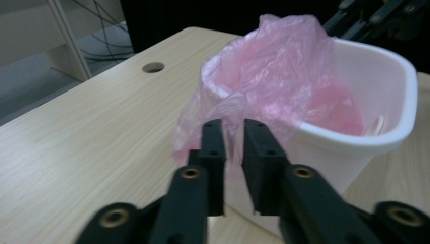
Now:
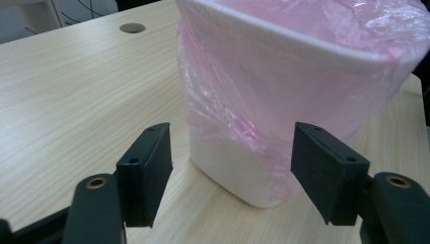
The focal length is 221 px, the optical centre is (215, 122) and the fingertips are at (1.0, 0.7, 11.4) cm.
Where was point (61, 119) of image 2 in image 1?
[110, 166]
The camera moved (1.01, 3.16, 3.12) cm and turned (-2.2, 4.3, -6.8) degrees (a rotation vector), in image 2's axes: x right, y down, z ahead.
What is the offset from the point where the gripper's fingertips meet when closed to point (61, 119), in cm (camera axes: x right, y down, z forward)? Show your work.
Same point in image 1: (110, 166)
Lens distortion: small
With the camera's turn undone = (110, 166) rotated by (2.2, -4.3, 6.8) degrees = (85, 145)
Shift in y = 145 - 119 = 26 px
Pixels from centre = 145 - 122 = 23 px
Depth = (focal length × move down - pixels from centre × move ahead) / shift = (221 × 3.16 - 23 × 3.12) / 26 = (698.36 - 71.76) / 26 = 626.6 / 26 = 24.1 cm
Right of the camera ≈ -17.0 cm
Down from the camera ≈ -0.3 cm
Offset = (right, down, depth) - fingertips = (-17.0, -0.3, 24.1) - (1.0, 0.7, 11.4) = (-18.0, -1.0, 12.7) cm
Between the fingers? no
